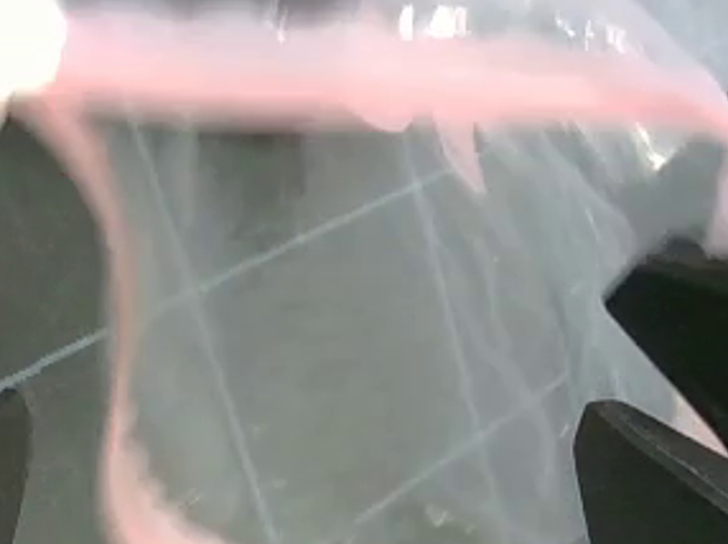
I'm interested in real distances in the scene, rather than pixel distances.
pixel 505,540 ↔ pixel 131,395 distance: 19cm
pixel 131,395 camera distance: 30cm
more distant: pixel 87,461 or pixel 439,235: pixel 439,235
pixel 332,499 distance from lens: 36cm
direct distance pixel 87,461–pixel 403,524: 13cm
range to pixel 334,306: 35cm
distance camera to pixel 505,540: 41cm
pixel 403,524 range from camera: 38cm
